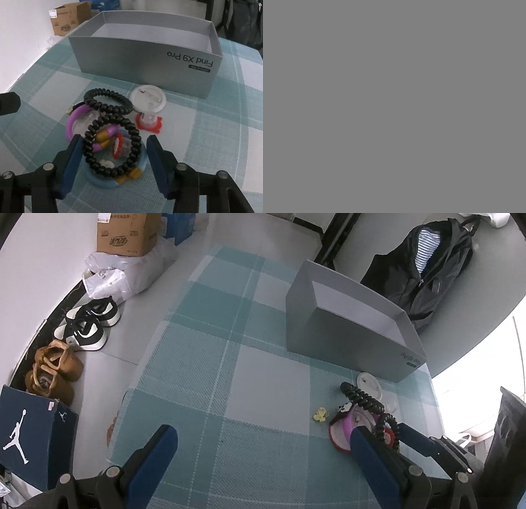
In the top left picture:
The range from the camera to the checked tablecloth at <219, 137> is 13.2 cm.
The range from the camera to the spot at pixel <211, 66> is 12.5 cm.
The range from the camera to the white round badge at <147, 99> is 16.7 cm.
